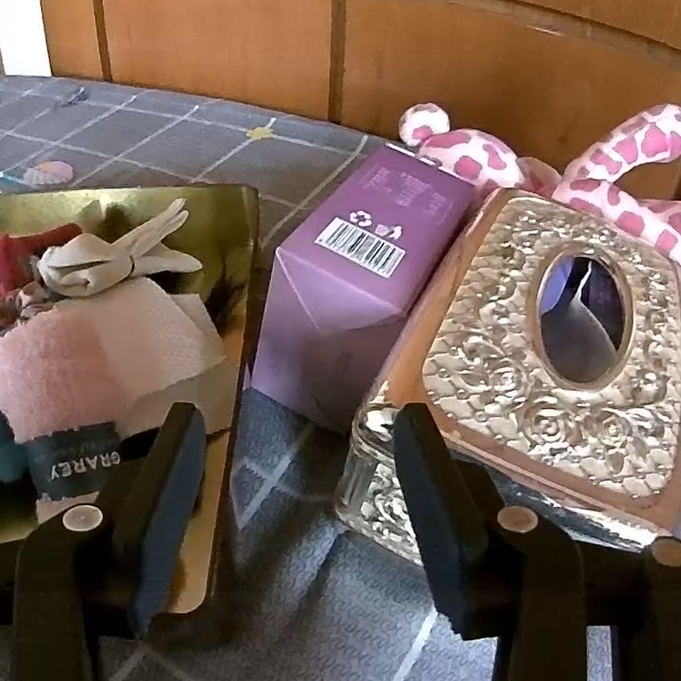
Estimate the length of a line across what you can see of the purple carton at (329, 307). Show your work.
Actual size ≈ 15.3 cm
Opposite edges: (276, 401), (416, 157)
Size in pixels = √((416 - 276)² + (401 - 157)²) = 281 px
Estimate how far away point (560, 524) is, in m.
0.139
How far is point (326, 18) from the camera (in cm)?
53.8
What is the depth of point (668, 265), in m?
0.223
